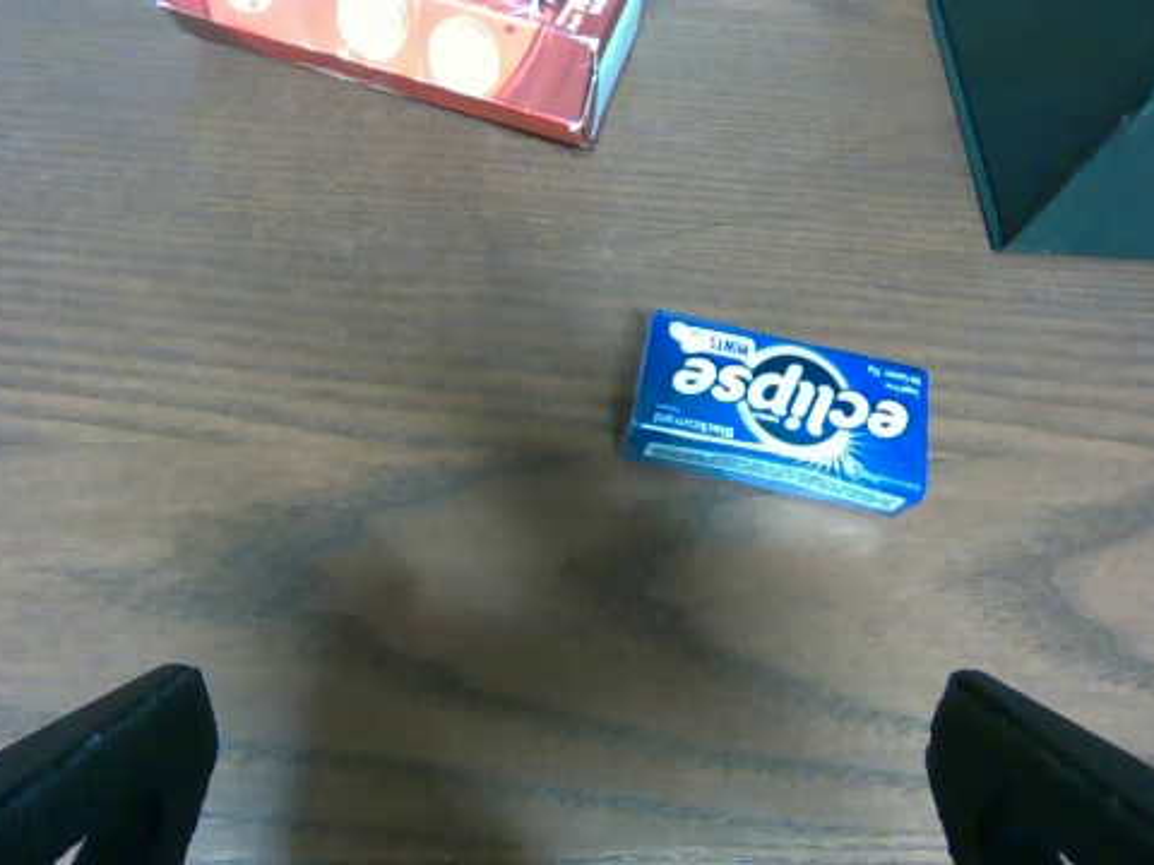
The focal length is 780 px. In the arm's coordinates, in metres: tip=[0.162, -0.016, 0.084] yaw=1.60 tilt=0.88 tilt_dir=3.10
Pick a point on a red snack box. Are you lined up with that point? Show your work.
Red snack box: pixel (515, 61)
Spot straight below the gripper: (528, 745)
Gap right in the picture: about -0.010 m
Gap up in the picture: about 0.183 m
Picture right, in the arm's axes = (cos(yaw), sin(yaw)) = (cos(1.60), sin(1.60)) = (-0.029, 1.000)
Picture up, in the arm's axes = (-sin(yaw), cos(yaw)) = (-1.000, -0.029)
Move = gap right * picture right + gap up * picture up = -0.010 * (-0.029, 1.000) + 0.183 * (-1.000, -0.029) = (-0.183, -0.015) m
Target = tip + move = (0.162, -0.016) + (-0.183, -0.015) = (-0.021, -0.031) m
Length of the move = sqrt((-0.183)^2 + (-0.015)^2) = 0.184 m
Lined up (within 0.02 m)? 0.184 >= 0.02, so no
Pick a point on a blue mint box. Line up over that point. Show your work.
Blue mint box: pixel (787, 416)
Spot straight below the gripper: (528, 745)
Gap right in the picture: about 0.063 m
Gap up in the picture: about 0.077 m
Picture right, in the arm's axes = (cos(yaw), sin(yaw)) = (cos(1.60), sin(1.60)) = (-0.029, 1.000)
Picture up, in the arm's axes = (-sin(yaw), cos(yaw)) = (-1.000, -0.029)
Move = gap right * picture right + gap up * picture up = 0.063 * (-0.029, 1.000) + 0.077 * (-1.000, -0.029) = (-0.079, 0.061) m
Target = tip + move = (0.162, -0.016) + (-0.079, 0.061) = (0.083, 0.045) m
Length of the move = sqrt((-0.079)^2 + 0.061^2) = 0.100 m
Lined up to begin with (within 0.02 m)? 0.100 >= 0.02, so no
